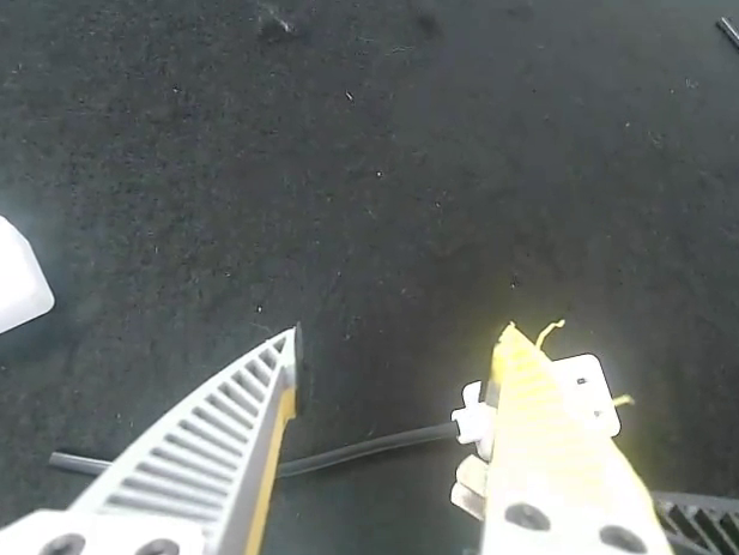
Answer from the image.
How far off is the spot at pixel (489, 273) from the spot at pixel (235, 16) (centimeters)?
16.5 cm
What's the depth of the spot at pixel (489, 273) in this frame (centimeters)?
22.8 cm
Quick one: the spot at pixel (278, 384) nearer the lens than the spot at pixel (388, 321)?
yep
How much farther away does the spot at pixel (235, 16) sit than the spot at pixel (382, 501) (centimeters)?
6.5 cm
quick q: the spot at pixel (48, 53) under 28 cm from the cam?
yep
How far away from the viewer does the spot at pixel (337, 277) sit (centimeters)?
21.1 cm
